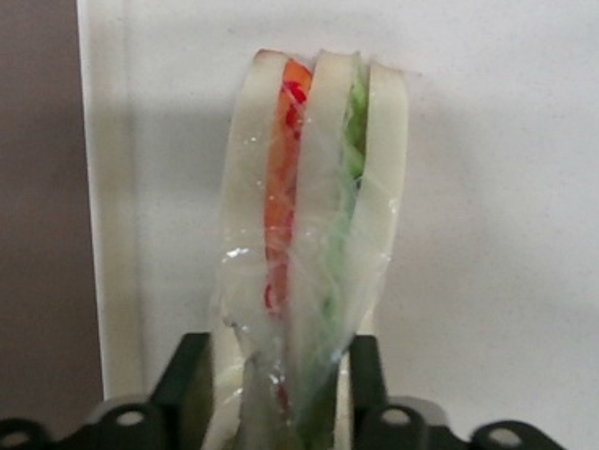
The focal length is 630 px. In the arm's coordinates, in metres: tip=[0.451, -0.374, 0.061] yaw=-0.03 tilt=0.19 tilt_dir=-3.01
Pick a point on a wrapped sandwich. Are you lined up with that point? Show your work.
Wrapped sandwich: at (306, 253)
Where the gripper would land: (281, 366)
Offset right in the picture ~ 0.008 m
Offset up in the picture ~ 0.033 m
Picture right, in the arm's axes = (cos(yaw), sin(yaw)) = (cos(-0.03), sin(-0.03)) = (1.000, -0.030)
Picture up, in the arm's axes = (-sin(yaw), cos(yaw)) = (0.030, 1.000)
Move = offset right * picture right + offset up * picture up = 0.008 * (1.000, -0.030) + 0.033 * (0.030, 1.000) = (0.009, 0.033) m
Goal = tip + move = (0.451, -0.374) + (0.009, 0.033) = (0.460, -0.341) m
Length of the move = sqrt(0.009**2 + 0.033**2) = 0.034 m
Lined up (within 0.02 m)? 0.034 >= 0.02, so no
